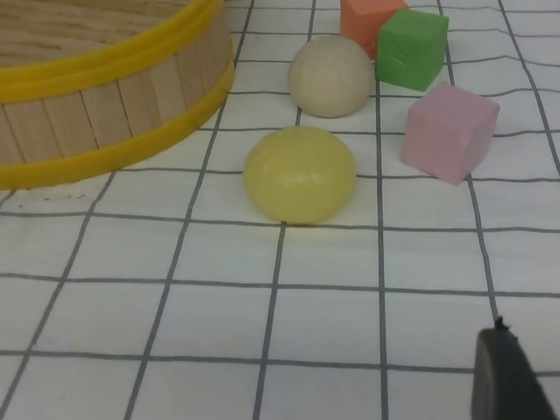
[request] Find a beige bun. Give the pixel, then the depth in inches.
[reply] (330, 76), 14in
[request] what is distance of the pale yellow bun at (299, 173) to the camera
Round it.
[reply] Approx. 11in.
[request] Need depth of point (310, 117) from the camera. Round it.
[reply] Approx. 15in.
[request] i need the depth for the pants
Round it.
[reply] Not in view.
